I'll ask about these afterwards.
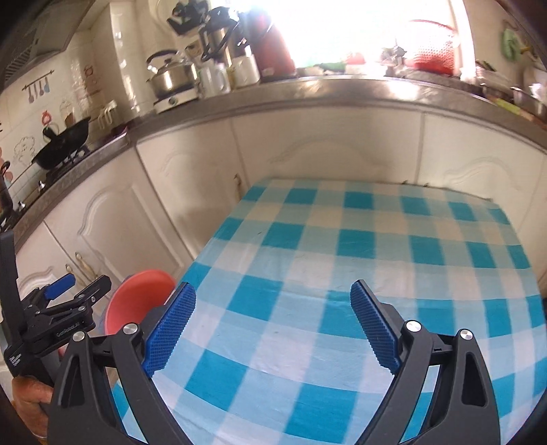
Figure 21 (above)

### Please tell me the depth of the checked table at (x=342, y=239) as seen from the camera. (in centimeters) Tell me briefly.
I'd estimate 29.8 cm.

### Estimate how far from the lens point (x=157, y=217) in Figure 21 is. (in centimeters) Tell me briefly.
It's about 73.1 cm away.

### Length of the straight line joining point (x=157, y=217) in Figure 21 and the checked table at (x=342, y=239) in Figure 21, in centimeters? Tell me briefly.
It comes to 70.8 cm.

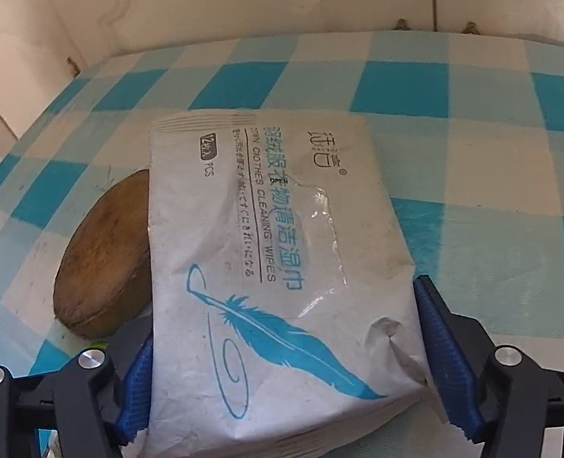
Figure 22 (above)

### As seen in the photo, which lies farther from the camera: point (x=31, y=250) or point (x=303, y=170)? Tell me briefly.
Looks like point (x=31, y=250).

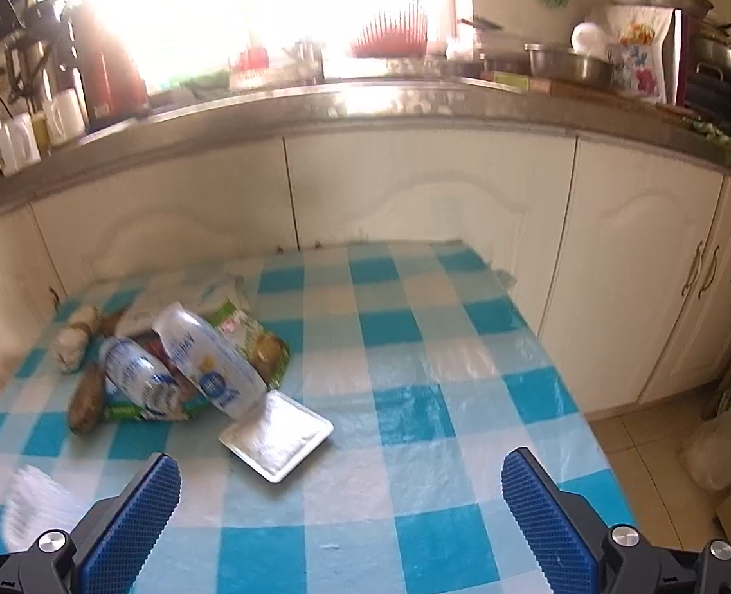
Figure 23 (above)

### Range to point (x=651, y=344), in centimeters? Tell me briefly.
Approximately 72.7 cm.

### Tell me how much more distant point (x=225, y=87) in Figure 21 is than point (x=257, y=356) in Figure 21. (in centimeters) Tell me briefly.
28.8 cm, approximately.

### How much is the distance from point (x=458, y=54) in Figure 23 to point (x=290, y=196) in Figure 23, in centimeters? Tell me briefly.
69.7 cm or so.

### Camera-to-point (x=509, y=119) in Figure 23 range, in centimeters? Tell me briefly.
It's roughly 45.0 cm from the lens.

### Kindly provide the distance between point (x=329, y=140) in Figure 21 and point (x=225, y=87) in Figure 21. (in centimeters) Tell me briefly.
Looks like 33.3 cm.

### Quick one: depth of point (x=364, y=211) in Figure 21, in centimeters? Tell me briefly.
33.8 cm from the camera.

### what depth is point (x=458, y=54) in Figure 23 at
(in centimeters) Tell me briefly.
Looks like 85.8 cm.

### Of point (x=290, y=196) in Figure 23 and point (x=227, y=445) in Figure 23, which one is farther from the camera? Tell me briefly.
Point (x=290, y=196) in Figure 23.

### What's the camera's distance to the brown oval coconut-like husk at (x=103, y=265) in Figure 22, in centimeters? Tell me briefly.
Estimated at 15.1 cm.

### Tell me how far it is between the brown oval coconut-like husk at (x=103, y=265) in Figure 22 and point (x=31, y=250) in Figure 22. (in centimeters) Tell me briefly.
Close to 9.2 cm.

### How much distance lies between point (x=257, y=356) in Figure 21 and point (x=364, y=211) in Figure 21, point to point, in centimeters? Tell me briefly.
About 27.9 cm, straight-line.

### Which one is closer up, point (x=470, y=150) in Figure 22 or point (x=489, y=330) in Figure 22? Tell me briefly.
That would be point (x=489, y=330) in Figure 22.

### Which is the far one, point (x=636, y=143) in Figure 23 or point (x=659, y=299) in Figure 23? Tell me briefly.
Point (x=659, y=299) in Figure 23 is further away.

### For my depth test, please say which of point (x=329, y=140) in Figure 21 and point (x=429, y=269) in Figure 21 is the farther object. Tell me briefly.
My answer is point (x=329, y=140) in Figure 21.

